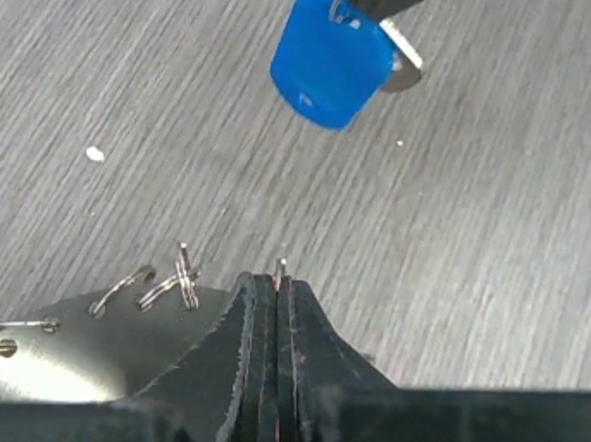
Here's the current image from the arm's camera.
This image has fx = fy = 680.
What's the camera's distance to the spot at pixel (572, 172) in centimeters?

22.9

Quick one: depth of the spot at pixel (107, 148) in centimeters?

20.5

How far away does the spot at pixel (383, 365) sit from the point where this was shot in centimeters?

19.9

